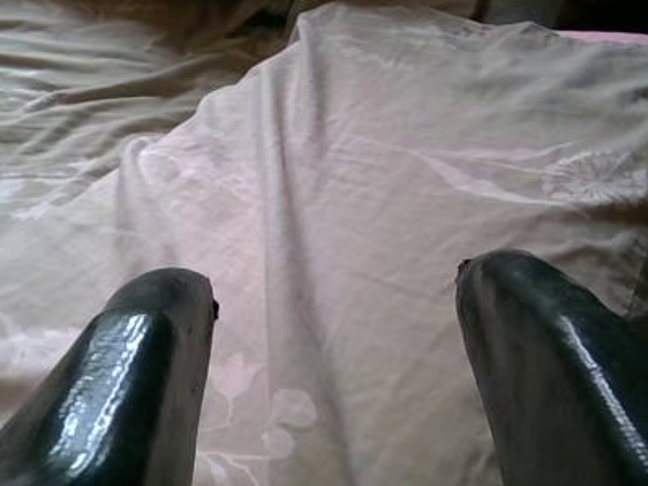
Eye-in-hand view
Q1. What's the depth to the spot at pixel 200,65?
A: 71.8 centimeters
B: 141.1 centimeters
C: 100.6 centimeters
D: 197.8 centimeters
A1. A

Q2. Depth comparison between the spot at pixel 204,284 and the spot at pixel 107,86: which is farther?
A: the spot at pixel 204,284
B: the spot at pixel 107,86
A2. B

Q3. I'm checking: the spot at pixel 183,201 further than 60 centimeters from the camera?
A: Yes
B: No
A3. B

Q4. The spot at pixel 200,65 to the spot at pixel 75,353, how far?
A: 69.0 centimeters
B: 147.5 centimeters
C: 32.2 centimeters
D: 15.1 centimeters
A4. A

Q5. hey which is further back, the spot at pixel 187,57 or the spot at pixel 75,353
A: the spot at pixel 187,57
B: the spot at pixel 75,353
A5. A

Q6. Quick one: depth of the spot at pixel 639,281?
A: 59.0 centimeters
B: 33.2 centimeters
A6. B

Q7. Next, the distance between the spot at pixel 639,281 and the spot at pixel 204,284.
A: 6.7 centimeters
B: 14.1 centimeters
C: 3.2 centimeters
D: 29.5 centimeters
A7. D

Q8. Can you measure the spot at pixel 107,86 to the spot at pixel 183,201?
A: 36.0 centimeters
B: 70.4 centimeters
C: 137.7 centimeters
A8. A

